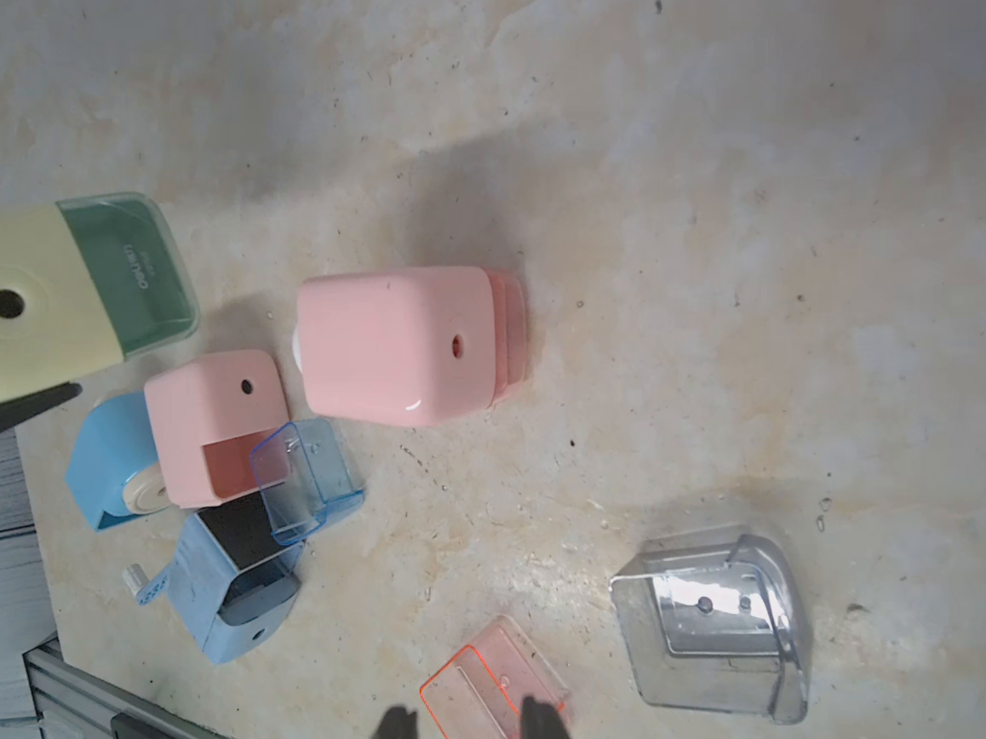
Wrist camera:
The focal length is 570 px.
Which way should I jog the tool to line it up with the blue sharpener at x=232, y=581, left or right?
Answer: In the photo, the blue sharpener at x=232, y=581 is found to the left of the gripper.
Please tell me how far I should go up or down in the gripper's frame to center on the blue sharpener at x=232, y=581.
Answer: The up/down offset of the blue sharpener at x=232, y=581 from the tool axis, in the end effector's frame, is 16.9 centimeters down.
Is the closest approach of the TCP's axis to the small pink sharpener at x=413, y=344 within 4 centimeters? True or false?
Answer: True
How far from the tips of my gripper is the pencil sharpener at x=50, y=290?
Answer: The gap from the gripper tips to the pencil sharpener at x=50, y=290 is around 18.3 centimeters.
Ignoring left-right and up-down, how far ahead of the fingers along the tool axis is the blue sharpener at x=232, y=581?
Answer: The forward distance from the fingertips along the gripper's pointing direction to the blue sharpener at x=232, y=581 is 20.6 centimeters.
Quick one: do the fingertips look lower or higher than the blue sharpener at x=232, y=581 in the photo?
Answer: In the photo, the fingertips appear lower than the blue sharpener at x=232, y=581.
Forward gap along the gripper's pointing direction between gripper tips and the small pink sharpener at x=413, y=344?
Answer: The forward distance from the fingertips along the gripper's pointing direction to the small pink sharpener at x=413, y=344 is 12.0 centimeters.
